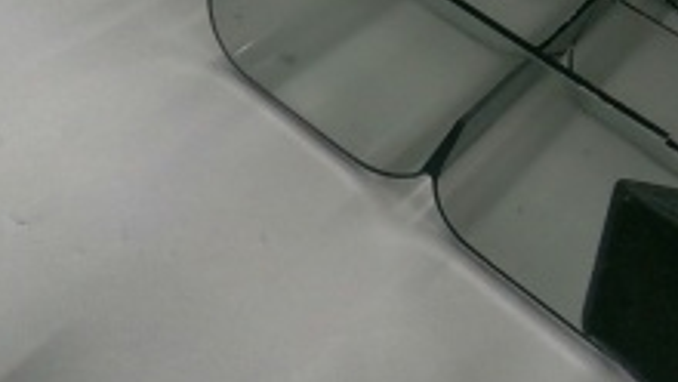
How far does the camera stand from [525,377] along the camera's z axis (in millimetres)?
127

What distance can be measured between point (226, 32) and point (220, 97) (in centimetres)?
1.5

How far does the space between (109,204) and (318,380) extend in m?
0.05

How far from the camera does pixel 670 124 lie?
18.1 cm

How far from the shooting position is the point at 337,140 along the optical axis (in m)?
0.15

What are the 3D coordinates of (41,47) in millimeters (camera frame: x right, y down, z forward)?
(-66, -32, 142)

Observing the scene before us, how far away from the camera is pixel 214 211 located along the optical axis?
0.424 feet

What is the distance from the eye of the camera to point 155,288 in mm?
116

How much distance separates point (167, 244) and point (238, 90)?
1.72 inches

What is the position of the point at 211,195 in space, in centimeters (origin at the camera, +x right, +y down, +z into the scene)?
(-2.6, 0.1, 13.1)

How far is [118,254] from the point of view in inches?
4.63

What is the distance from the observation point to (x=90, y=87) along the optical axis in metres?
0.14

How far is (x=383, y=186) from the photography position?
0.475ft

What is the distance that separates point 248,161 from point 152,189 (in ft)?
0.07

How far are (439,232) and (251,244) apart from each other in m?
0.04

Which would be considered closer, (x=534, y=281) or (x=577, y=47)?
(x=534, y=281)

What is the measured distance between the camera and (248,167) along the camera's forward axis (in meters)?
0.14

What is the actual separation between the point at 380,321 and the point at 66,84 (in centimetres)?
8.2

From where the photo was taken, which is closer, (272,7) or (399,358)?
(399,358)

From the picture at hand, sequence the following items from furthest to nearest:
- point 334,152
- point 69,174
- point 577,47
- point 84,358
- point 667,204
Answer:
point 577,47 > point 334,152 > point 69,174 > point 84,358 > point 667,204

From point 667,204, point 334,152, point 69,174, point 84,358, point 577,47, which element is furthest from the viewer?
point 577,47

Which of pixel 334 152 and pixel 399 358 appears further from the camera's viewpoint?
pixel 334 152

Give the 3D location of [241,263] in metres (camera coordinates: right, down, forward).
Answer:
(-0.018, 0.014, 0.124)
